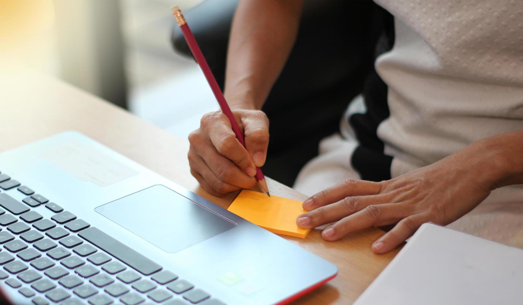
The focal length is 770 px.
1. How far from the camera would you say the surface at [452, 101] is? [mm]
763 mm.
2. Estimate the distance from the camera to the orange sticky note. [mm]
619 mm.
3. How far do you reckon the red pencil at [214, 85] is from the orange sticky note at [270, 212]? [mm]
117 mm.
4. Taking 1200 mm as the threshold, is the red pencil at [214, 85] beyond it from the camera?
No.
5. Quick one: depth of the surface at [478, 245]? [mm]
554 mm.
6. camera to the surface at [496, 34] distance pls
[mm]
711 mm.
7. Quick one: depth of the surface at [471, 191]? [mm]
655 mm.
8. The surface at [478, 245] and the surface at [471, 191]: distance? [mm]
108 mm.
